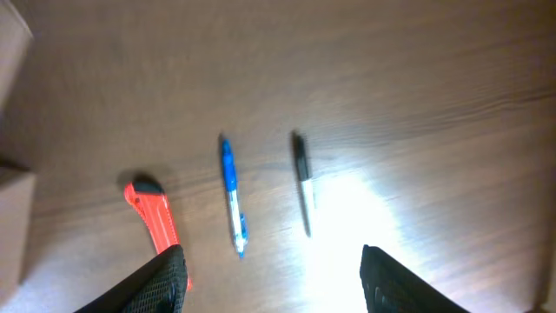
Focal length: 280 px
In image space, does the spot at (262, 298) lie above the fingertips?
No

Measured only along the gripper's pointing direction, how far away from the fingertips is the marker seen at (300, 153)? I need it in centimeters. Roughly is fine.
22 centimeters

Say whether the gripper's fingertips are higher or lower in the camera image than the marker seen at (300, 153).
Lower

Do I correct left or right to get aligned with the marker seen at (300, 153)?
Right

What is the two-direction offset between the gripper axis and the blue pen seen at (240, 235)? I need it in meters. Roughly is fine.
0.04 meters to the left, 0.15 meters down

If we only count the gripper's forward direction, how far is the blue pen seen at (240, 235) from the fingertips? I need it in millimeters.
188 millimeters

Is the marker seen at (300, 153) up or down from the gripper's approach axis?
Down

